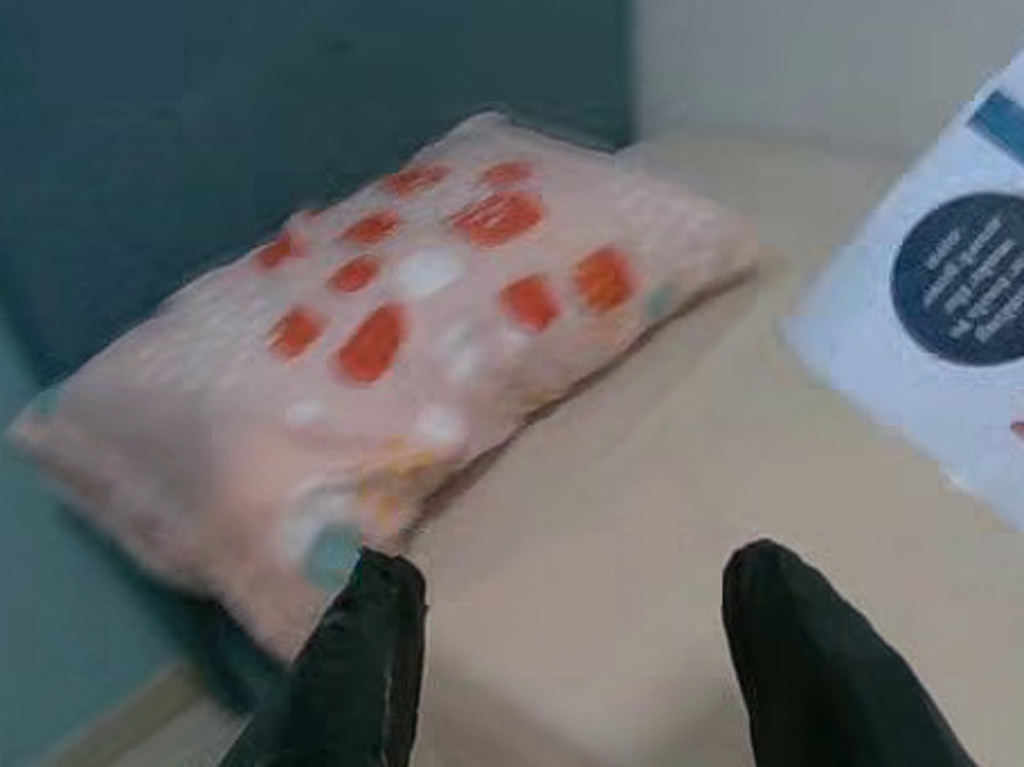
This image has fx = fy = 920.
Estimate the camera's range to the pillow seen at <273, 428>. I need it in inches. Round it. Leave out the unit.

25

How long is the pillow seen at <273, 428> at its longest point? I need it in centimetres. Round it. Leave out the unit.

56

